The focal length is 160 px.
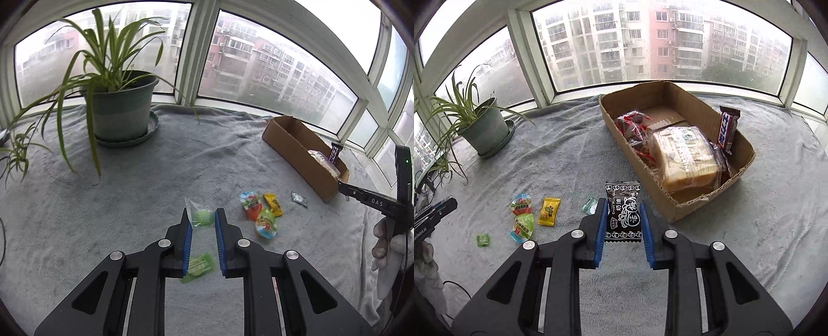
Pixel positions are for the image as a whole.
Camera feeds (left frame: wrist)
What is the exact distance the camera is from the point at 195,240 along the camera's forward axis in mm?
192

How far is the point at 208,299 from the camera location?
141mm

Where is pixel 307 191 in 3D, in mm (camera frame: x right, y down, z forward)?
(232, 46, 303)

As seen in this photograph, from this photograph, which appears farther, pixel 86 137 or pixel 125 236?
pixel 86 137

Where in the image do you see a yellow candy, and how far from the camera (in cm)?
(273, 204), 24.7 cm

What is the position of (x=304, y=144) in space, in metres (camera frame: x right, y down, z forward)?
(0.331, -0.093, 0.445)

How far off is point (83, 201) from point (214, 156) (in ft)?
0.800

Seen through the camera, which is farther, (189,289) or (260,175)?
(260,175)

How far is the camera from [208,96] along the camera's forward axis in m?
0.450

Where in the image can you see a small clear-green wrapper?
[202,218]

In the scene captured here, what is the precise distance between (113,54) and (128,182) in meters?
0.204

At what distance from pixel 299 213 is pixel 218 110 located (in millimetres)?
345

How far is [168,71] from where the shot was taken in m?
0.365

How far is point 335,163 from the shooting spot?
14.31 inches

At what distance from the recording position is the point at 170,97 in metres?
0.413

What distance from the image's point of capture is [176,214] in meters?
0.212

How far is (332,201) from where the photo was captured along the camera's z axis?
12.03 inches

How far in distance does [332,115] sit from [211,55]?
2.183ft

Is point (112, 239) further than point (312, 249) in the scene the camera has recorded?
No
